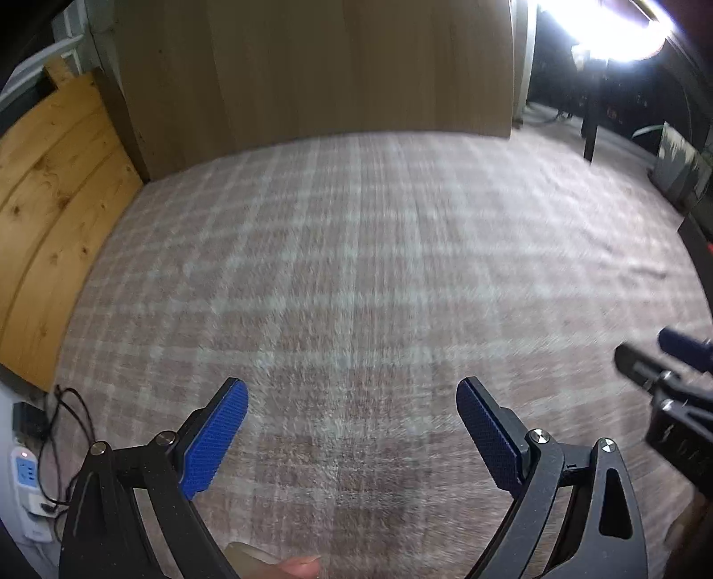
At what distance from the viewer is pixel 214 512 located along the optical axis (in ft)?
0.364

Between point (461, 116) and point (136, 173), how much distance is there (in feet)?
1.776

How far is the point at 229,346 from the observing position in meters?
0.174

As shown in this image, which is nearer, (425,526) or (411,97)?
(425,526)

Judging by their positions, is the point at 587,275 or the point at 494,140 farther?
the point at 494,140

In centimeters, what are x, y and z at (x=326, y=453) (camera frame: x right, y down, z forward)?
(-1.5, 8.6, 13.1)

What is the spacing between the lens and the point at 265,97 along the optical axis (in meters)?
0.281

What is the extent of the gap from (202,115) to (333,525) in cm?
47.5

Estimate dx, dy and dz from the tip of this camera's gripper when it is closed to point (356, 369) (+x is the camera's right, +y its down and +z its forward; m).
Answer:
(0.002, 0.009, 0.027)

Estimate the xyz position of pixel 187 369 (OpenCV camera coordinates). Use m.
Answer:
(-0.121, 0.054, 0.169)

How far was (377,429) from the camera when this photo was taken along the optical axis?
0.447 feet

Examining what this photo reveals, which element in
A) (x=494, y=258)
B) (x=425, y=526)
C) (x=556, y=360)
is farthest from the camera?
(x=494, y=258)

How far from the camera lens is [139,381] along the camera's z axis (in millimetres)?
166

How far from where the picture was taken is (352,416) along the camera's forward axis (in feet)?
0.465

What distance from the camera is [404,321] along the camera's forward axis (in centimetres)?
17.1

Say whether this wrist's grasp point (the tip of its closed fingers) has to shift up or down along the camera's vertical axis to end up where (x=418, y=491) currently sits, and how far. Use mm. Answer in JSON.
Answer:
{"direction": "down", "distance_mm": 67}

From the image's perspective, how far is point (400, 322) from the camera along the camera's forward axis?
17.1 cm

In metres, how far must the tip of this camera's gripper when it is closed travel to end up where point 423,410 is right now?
0.049

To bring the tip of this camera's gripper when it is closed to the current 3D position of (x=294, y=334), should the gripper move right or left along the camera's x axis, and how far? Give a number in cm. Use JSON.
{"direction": "left", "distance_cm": 3.8}

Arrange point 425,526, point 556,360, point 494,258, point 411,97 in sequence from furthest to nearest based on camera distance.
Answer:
point 411,97 > point 494,258 > point 556,360 > point 425,526

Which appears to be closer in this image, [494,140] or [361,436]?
[361,436]

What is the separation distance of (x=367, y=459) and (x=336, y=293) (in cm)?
10.9

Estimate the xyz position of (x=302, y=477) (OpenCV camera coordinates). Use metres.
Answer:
(-0.028, 0.099, 0.124)

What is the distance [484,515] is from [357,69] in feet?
1.428

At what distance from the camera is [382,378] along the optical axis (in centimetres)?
15.3

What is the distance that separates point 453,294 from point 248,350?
144mm

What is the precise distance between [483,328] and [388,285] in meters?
0.071
